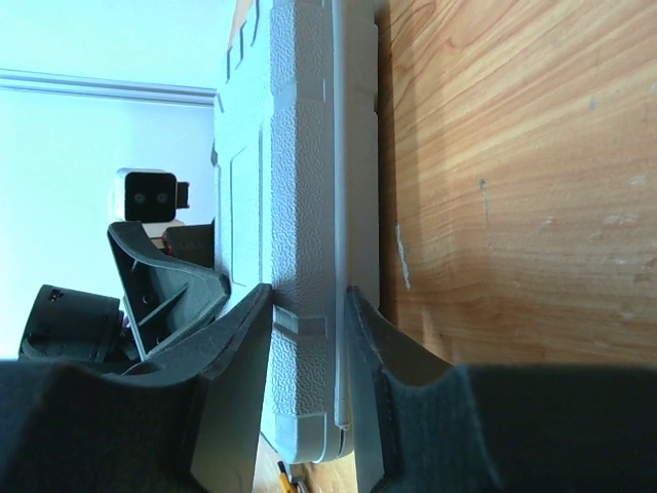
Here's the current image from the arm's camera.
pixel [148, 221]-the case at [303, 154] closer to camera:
the case at [303, 154]
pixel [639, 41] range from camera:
7.3 cm
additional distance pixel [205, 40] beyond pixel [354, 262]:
55.4 cm
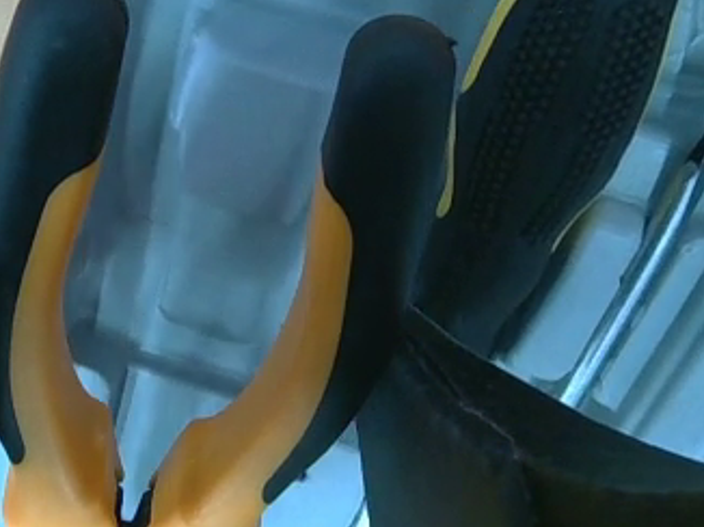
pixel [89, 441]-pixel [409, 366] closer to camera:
pixel [409, 366]
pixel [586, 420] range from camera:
9.2 cm
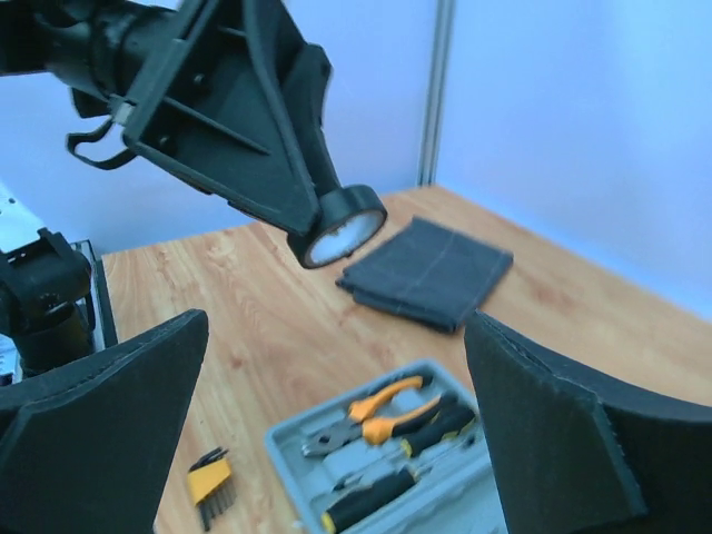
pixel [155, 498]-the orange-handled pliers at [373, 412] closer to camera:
pixel [155, 498]
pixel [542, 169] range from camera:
77.8 cm
